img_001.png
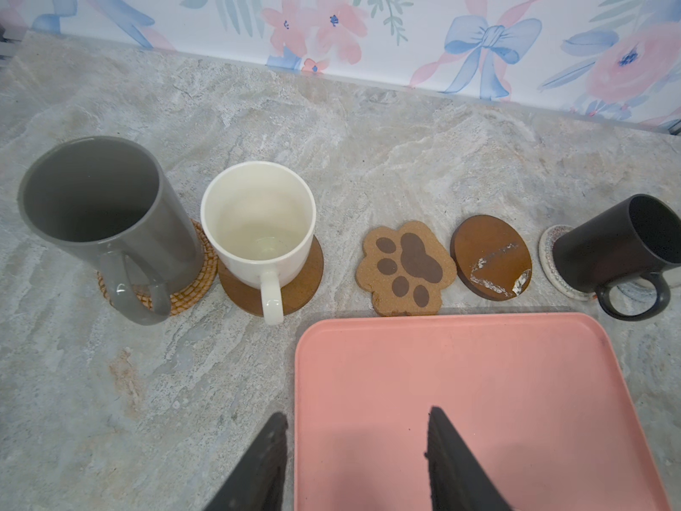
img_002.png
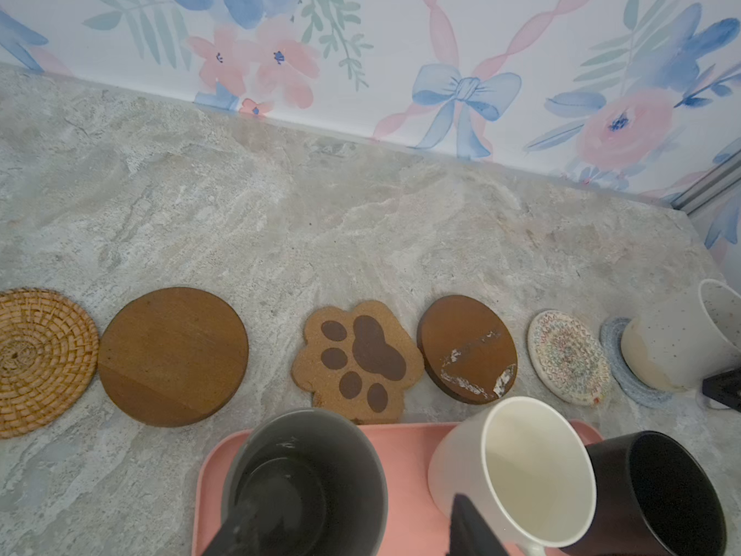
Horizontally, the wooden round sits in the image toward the left.
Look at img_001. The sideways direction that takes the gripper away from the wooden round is left.
